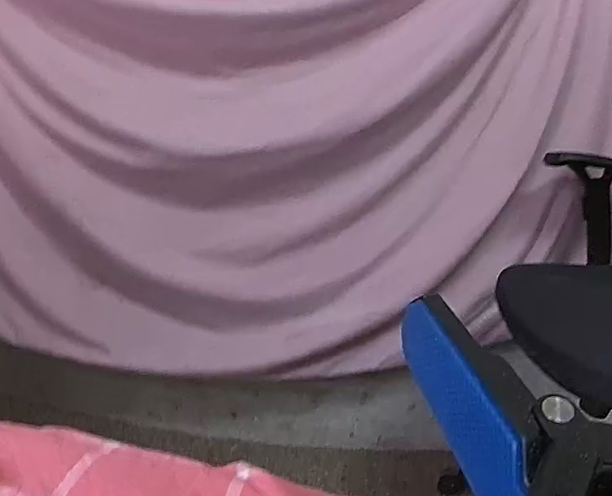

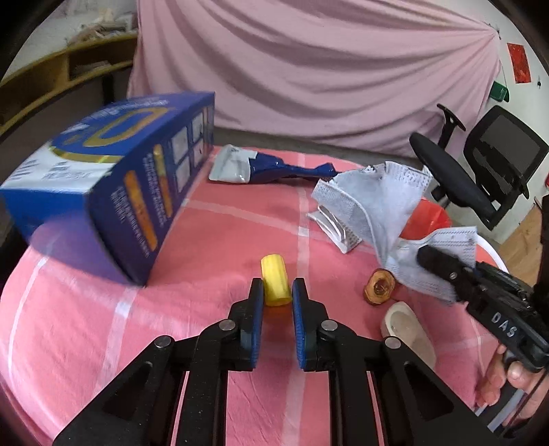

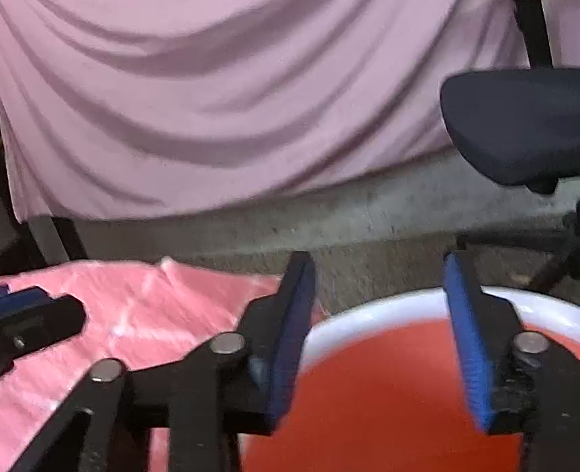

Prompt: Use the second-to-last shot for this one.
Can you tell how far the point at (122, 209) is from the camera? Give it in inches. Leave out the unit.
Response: 3.1

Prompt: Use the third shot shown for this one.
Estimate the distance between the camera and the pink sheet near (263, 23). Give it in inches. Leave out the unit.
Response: 34.8

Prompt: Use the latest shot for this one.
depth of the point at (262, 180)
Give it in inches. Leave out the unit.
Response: 42.5

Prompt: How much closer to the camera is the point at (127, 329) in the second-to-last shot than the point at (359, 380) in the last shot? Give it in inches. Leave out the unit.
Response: 8.2

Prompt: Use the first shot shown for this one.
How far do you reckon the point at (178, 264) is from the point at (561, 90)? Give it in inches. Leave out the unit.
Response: 34.5

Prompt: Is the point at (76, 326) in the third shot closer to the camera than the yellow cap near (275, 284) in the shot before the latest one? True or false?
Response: false

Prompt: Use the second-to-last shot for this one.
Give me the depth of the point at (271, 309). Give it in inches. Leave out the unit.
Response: 4.7

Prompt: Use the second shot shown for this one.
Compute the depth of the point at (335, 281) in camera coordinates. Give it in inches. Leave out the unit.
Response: 5.7

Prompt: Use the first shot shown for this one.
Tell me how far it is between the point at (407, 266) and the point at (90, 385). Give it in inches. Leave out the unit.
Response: 32.2

